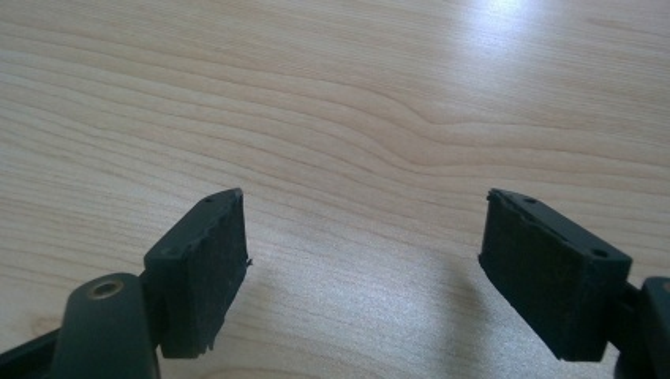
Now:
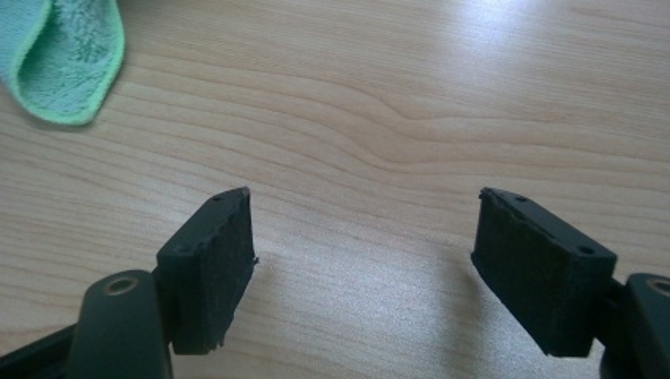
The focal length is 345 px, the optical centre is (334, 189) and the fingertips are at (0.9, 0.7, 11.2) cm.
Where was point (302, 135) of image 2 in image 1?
[328, 136]
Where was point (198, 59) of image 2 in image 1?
[226, 62]
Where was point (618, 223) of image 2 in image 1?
[641, 228]
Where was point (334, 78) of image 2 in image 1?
[358, 82]
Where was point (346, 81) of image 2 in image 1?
[370, 85]
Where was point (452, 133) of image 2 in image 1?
[476, 138]
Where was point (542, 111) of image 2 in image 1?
[563, 118]
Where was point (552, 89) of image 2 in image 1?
[572, 97]
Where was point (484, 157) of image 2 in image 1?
[506, 161]
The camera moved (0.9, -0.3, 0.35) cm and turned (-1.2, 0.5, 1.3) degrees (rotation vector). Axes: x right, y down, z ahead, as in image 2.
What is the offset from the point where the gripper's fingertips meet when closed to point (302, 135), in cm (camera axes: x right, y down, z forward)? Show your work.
In image 1: (328, 136)
Lens distortion: small
With the camera's turn undone = (328, 136) rotated by (1.2, -0.5, -1.3) degrees = (324, 129)
Disparity in x = 324 - 302 = 22 px
Pixels from centre = 324 - 334 = -10 px
Depth = (focal length * move right - pixels from centre * move ahead) / disparity = (345 * 0.9 - (-10) * 0.35) / 22 = (310.5 - (-3.5)) / 22 = 314 / 22 = 14.3 cm
Right of the camera = (x - centre x) * depth / focal length = (302 - 334) * 14.3 / 345 = -1.3 cm
Down from the camera = (y - centre y) * depth / focal length = (135 - 189) * 14.3 / 345 = -2.2 cm
Offset = (right, down, depth) - fingertips = (-1.3, -2.2, 14.3) - (0.9, 0.7, 11.2) = (-2.2, -2.9, 3.1) cm
Between the fingers? no
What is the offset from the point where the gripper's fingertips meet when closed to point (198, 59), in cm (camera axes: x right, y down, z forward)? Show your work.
In image 1: (226, 62)
Lens distortion: small
With the camera's turn undone = (226, 62) rotated by (1.2, -0.5, -1.3) degrees = (219, 56)
Disparity in x = 219 - 198 = 21 px
Pixels from centre = 219 - 334 = -115 px
Depth = (focal length * move right - pixels from centre * move ahead) / disparity = (345 * 0.9 - (-115) * 0.35) / 21 = (310.5 - (-40.25)) / 21 = 350.75 / 21 = 16.7 cm
Right of the camera = (x - centre x) * depth / focal length = (198 - 334) * 16.7 / 345 = -6.6 cm
Down from the camera = (y - centre y) * depth / focal length = (59 - 189) * 16.7 / 345 = -6.3 cm
Offset = (right, down, depth) - fingertips = (-6.6, -6.3, 16.7) - (0.9, 0.7, 11.2) = (-7.5, -7.0, 5.5) cm
Between the fingers? no
